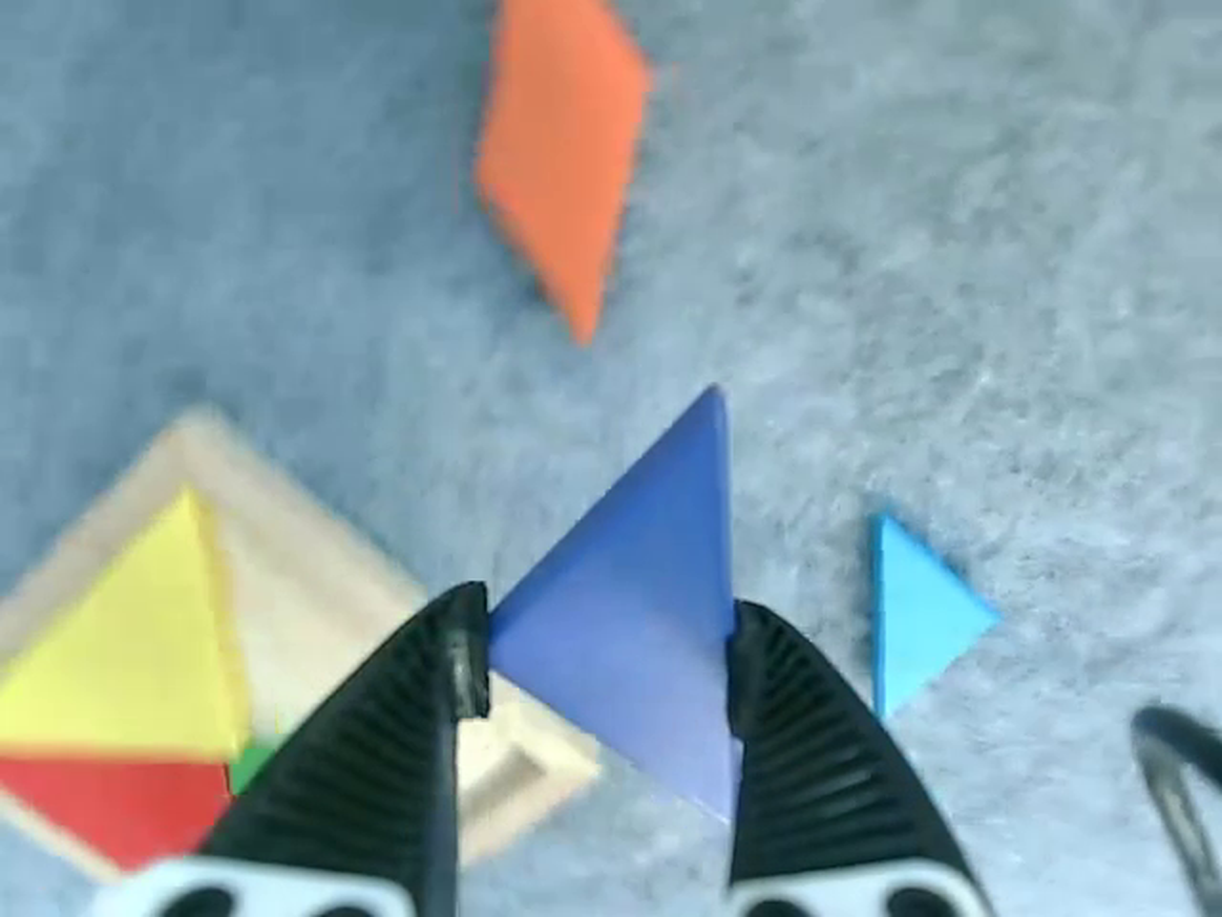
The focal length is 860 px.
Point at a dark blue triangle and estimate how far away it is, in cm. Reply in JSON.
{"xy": [613, 631], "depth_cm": 11.4}
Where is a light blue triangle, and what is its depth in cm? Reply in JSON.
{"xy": [930, 619], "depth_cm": 18.4}
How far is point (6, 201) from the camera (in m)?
0.163
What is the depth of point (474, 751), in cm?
20.5
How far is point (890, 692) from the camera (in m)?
0.190
